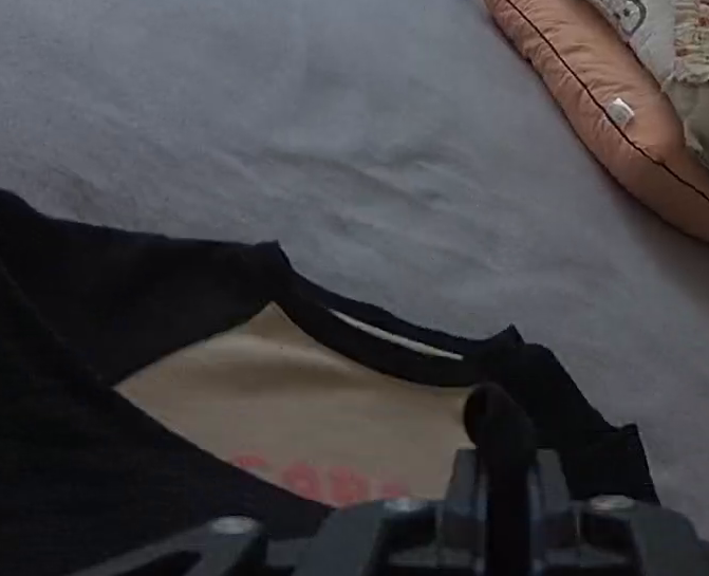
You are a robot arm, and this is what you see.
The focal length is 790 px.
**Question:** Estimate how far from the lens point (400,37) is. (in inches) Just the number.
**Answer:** 34.9

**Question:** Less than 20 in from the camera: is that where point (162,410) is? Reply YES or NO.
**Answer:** YES.

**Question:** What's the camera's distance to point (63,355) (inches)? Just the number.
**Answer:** 11.6

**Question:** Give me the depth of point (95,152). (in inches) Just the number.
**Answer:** 16.7

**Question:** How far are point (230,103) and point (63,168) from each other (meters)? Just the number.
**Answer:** 0.181

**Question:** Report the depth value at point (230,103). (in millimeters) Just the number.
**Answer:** 554

